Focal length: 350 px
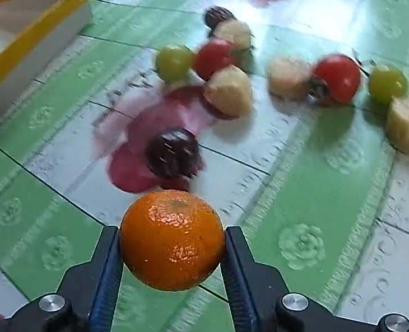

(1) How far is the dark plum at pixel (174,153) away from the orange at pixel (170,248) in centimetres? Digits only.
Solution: 7.8
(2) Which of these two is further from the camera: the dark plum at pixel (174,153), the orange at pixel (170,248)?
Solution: dark plum
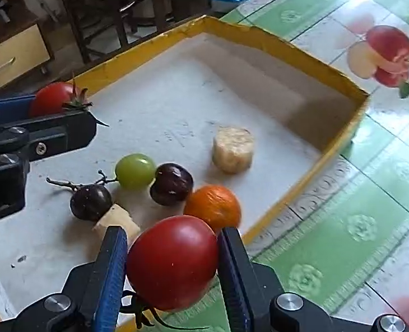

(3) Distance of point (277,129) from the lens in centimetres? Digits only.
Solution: 27.2
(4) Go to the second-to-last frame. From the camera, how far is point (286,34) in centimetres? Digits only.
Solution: 24.6
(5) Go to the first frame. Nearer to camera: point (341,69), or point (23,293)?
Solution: point (23,293)
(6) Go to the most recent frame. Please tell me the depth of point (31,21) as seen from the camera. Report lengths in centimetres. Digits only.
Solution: 141.7
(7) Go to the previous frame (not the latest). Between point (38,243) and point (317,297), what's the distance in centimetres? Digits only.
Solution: 14.6
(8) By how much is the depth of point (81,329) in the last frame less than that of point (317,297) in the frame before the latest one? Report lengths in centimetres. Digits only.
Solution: 7.1
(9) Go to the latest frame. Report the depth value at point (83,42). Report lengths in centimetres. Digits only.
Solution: 162.4
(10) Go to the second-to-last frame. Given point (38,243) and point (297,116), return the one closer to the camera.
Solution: point (38,243)
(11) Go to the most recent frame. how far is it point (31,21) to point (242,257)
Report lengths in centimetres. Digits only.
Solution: 172.6
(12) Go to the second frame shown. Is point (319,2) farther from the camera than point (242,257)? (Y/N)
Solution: Y
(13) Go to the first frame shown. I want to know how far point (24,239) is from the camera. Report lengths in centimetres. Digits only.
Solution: 17.6
